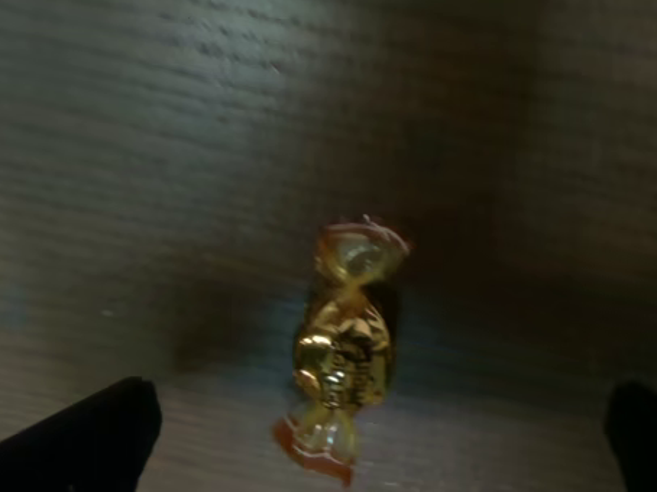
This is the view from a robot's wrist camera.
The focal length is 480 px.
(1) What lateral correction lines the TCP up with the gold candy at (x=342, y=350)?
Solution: 1.0 centimetres to the left
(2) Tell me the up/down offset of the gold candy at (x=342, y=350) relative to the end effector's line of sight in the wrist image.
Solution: 1.1 centimetres up
